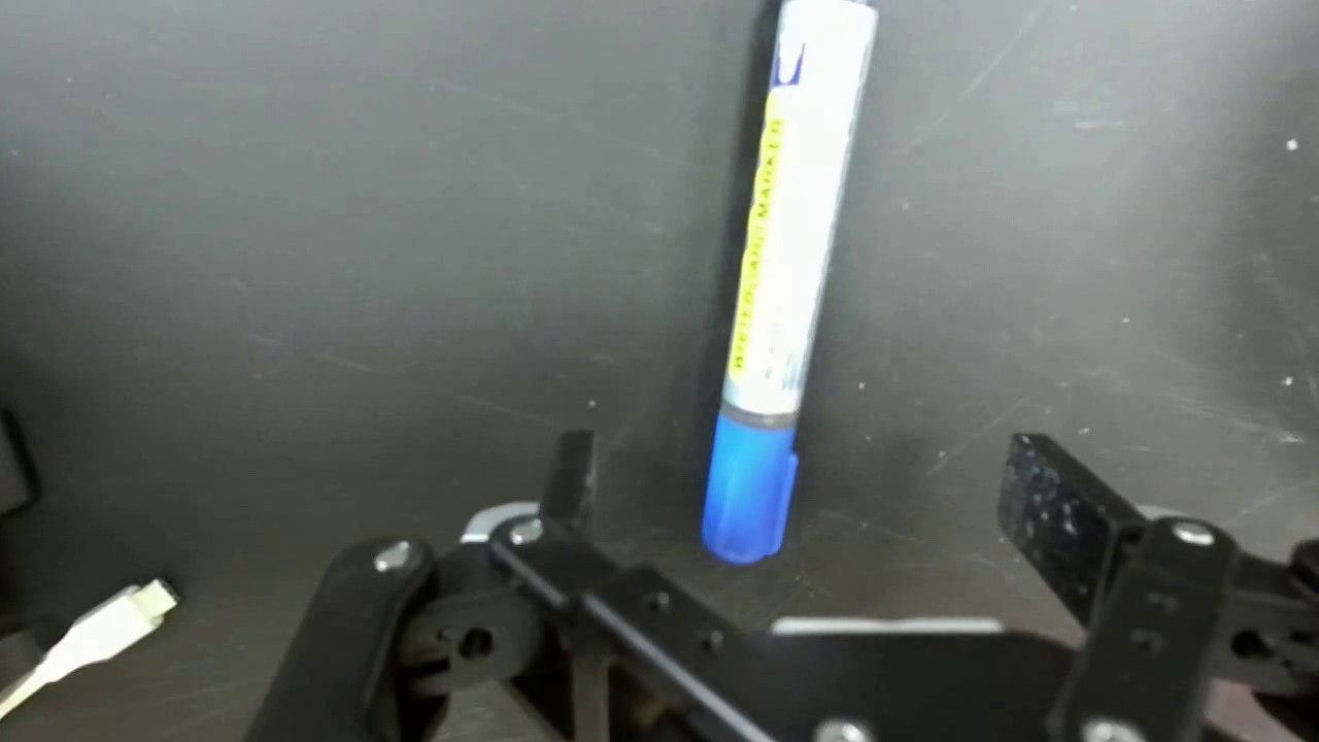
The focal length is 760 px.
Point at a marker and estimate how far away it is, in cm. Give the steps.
Pixel: (793, 228)
Edge pixels: (740, 271), (824, 286)
Span in the image = sqrt((824 - 740)^2 + (286 - 271)^2) = 85 px
True span ≈ 1.8 cm
Distance = focal length * true span / span in the image = 760 * 1.8 / 85 = 16.1 cm
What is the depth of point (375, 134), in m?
0.158
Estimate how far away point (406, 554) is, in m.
0.108
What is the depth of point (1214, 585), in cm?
9.7
